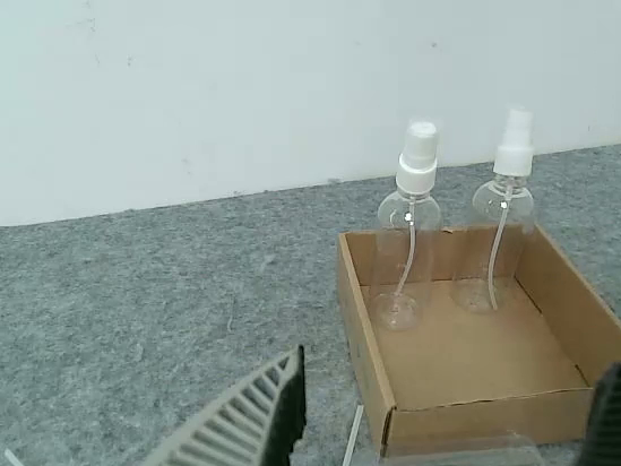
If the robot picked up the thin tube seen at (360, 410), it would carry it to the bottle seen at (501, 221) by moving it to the right in the frame.
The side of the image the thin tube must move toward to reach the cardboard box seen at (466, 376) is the right.
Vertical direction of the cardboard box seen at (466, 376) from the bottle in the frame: down
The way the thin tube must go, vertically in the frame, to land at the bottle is up.
